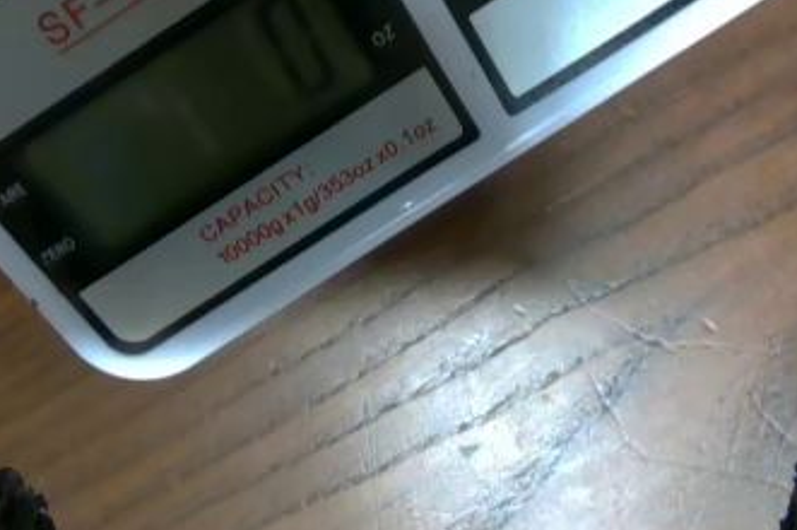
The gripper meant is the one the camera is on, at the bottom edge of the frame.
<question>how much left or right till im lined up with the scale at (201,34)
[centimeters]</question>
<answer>Roughly 3.1 cm left for the scale.</answer>
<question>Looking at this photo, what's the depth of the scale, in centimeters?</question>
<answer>Maybe 11.3 cm.</answer>
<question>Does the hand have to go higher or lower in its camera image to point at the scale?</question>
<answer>Should be up.</answer>
